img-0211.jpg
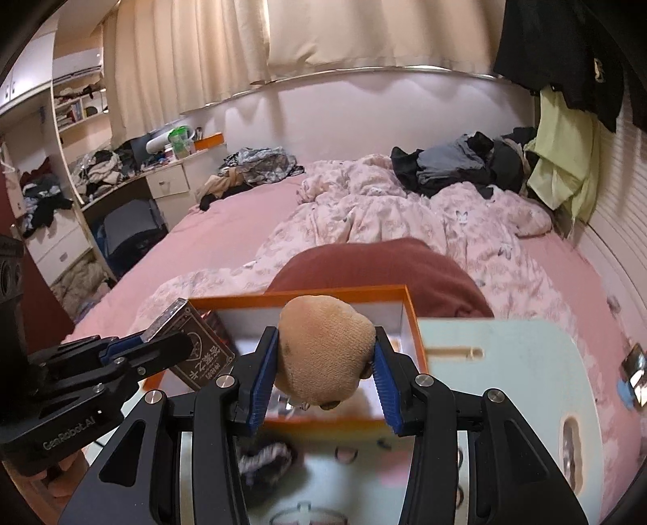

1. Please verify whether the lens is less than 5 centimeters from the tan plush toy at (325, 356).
Nope.
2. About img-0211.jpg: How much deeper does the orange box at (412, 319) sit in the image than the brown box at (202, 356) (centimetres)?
About 4.2 centimeters.
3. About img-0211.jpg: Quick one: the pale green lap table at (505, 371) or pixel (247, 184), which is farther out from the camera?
Pixel (247, 184).
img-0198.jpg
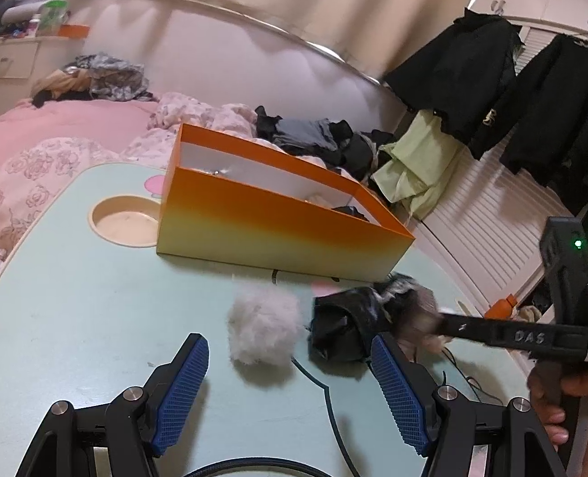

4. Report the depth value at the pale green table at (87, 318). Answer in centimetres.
About 11.3 centimeters.
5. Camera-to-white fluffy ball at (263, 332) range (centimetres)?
About 12.4 centimeters.
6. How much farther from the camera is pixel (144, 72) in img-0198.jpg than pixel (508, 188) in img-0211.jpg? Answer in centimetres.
29.0 centimeters.
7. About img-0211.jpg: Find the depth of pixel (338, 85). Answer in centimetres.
About 101.8 centimeters.
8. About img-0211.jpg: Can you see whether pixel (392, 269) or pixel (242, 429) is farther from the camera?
Pixel (392, 269).
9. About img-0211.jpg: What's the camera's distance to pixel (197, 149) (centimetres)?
About 122.6 centimeters.
